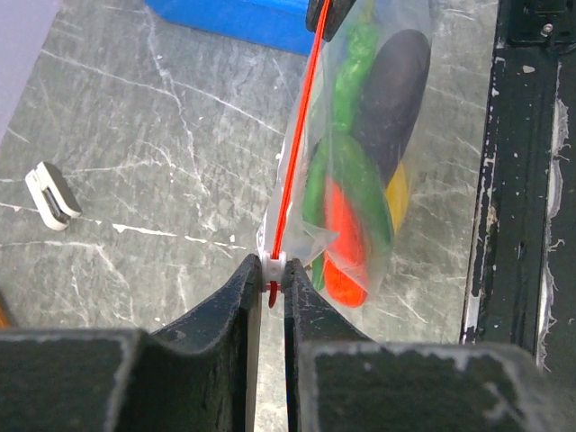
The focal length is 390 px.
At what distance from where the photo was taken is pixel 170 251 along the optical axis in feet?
1.557

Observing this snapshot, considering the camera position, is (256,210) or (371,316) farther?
(256,210)

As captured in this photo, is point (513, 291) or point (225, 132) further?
point (225, 132)

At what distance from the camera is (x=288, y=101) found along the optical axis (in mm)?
488

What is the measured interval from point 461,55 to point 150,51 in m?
0.435

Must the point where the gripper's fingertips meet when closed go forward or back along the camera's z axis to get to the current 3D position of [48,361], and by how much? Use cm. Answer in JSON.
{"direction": "back", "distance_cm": 11.6}

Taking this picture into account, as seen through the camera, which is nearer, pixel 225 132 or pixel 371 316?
pixel 371 316

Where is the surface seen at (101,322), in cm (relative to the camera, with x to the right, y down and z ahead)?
(-22.8, 13.0, 47.3)

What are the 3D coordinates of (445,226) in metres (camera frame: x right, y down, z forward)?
(0.160, 0.011, 0.390)

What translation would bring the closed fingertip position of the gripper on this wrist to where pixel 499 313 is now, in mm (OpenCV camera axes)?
(199, 72, 204)

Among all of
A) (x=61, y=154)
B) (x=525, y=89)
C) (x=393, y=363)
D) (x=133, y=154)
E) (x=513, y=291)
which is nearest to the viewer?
(x=393, y=363)

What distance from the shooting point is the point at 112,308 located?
1.557 feet

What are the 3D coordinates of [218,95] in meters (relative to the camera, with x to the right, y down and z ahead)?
(-0.093, -0.161, 0.523)

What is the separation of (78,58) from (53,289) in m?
0.374

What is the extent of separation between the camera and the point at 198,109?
1.728 ft

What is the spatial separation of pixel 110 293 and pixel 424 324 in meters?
0.369

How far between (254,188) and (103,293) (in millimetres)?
231

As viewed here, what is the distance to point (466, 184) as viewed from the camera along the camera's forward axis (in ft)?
1.300

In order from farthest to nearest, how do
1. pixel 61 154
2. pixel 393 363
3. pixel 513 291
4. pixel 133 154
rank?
1. pixel 61 154
2. pixel 133 154
3. pixel 513 291
4. pixel 393 363

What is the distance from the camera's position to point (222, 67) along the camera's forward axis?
0.535 meters

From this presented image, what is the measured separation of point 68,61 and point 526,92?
66.2cm

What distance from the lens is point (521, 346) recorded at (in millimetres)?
340

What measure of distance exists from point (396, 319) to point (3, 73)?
692 millimetres

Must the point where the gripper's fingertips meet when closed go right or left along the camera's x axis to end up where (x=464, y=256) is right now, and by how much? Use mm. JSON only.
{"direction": "right", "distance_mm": 178}

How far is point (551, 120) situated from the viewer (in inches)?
15.27

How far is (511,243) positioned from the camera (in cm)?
36.7

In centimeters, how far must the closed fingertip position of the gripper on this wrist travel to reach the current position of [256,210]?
31.0
